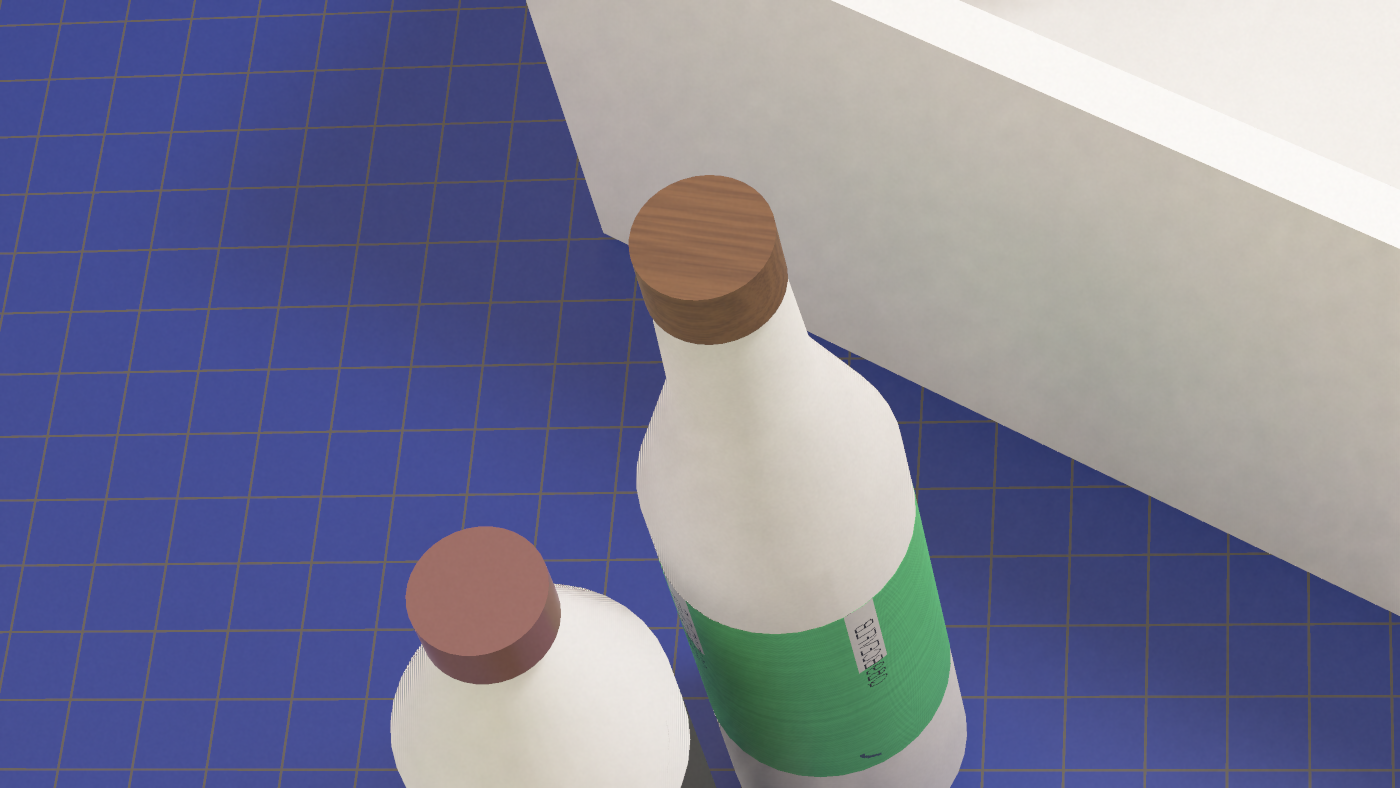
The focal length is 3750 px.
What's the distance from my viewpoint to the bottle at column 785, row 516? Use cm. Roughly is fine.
80 cm.
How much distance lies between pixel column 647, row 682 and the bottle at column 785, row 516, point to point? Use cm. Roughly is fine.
5 cm.
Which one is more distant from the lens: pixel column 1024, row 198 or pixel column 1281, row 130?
Pixel column 1281, row 130.
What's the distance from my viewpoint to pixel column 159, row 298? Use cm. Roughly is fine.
105 cm.
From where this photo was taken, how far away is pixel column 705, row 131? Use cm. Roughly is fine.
95 cm.
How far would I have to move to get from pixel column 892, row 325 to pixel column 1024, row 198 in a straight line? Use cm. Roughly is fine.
11 cm.
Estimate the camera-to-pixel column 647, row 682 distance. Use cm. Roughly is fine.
81 cm.
